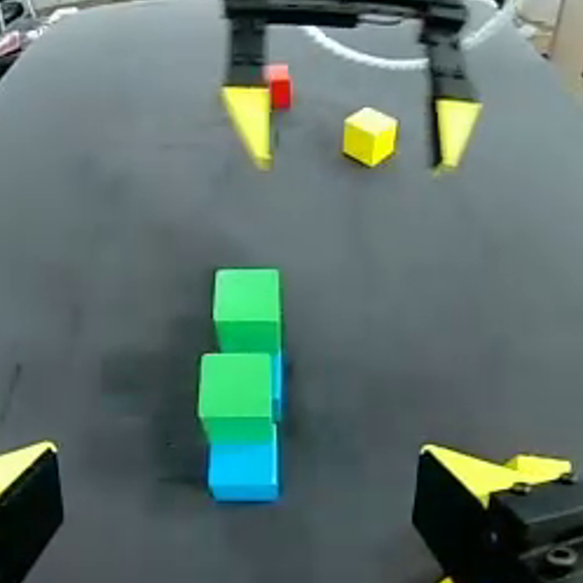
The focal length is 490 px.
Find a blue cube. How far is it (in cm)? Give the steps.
Position in the image: (242, 471)
Endpoints: (209, 465), (277, 465)
Size in the image = 277 − 209 = 68 px
Actual size ≈ 3.0 cm
Depth = focal length × actual size ÷ size in the image = 490 × 3.0 ÷ 68 = 21.6 cm
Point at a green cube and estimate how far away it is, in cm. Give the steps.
Position in the image: (247, 296)
Endpoints: (214, 312), (279, 312)
Size in the image = 279 − 214 = 65 px
Actual size ≈ 3.0 cm
Depth = focal length × actual size ÷ size in the image = 490 × 3.0 ÷ 65 = 22.6 cm
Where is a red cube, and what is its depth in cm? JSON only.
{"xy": [284, 87], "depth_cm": 41.6}
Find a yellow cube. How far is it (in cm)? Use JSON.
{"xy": [371, 132], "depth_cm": 34.9}
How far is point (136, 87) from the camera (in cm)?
48.5
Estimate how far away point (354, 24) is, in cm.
25.2
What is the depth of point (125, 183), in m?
0.38
